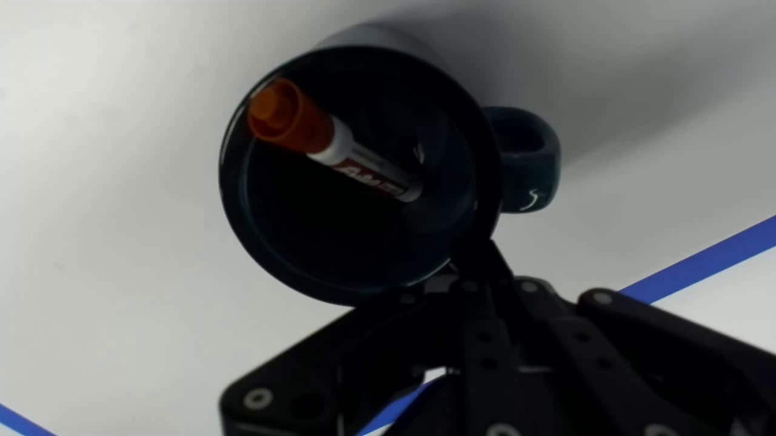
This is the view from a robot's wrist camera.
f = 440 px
narrower than 0.03 m, the reddish-brown cap seen at <289, 123>? -> Yes
What depth does the camera see the handle seen at <526, 137> at? -> Approximately 0.190 m
Need the reddish-brown cap seen at <289, 123>'s length. -> Approximately 0.027 m
